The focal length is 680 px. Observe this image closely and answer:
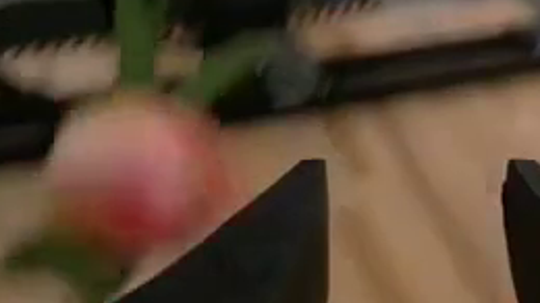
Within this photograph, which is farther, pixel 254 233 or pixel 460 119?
pixel 460 119

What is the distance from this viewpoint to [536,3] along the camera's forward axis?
263.3 cm

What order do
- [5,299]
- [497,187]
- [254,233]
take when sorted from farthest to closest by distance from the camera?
[497,187]
[5,299]
[254,233]

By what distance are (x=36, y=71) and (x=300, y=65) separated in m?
0.268

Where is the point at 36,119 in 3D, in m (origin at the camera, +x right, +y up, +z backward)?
(-0.189, 0.028, -0.583)

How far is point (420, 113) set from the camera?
2.105 ft

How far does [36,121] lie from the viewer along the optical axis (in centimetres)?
58.6

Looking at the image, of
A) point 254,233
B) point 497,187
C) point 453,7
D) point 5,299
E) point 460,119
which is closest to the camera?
point 254,233

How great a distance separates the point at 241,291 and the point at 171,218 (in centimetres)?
6.7

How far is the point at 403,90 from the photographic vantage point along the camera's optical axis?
0.666 meters

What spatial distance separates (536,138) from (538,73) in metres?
0.119

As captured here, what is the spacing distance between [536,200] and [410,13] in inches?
28.74

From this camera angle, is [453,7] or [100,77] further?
[453,7]

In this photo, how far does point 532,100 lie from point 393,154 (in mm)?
173

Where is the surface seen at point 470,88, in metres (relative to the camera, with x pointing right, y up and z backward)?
(0.205, 0.064, -0.672)

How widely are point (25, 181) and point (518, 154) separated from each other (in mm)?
416

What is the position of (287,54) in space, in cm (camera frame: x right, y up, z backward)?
(1.8, 9.4, -65.3)

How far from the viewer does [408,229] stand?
0.521 metres

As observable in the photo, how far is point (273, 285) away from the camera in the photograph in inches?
2.67

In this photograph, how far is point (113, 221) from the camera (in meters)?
0.135

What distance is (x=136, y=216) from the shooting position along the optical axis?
13.2 cm

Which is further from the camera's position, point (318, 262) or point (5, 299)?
point (5, 299)

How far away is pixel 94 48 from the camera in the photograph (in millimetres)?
748
